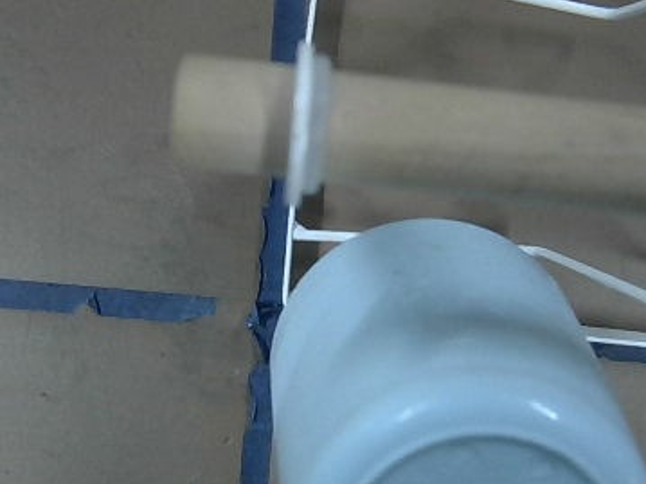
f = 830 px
Query: From where the camera sits, does the spot at pixel (x=143, y=459) lie nearer than the spot at pixel (x=297, y=76)? Return a boolean.
Result: false
Query: From this vantage point, how far off is the wooden dowel at (x=578, y=144)?
Result: about 96 mm
Query: depth of the spot at pixel (x=202, y=357)
Result: about 283 mm
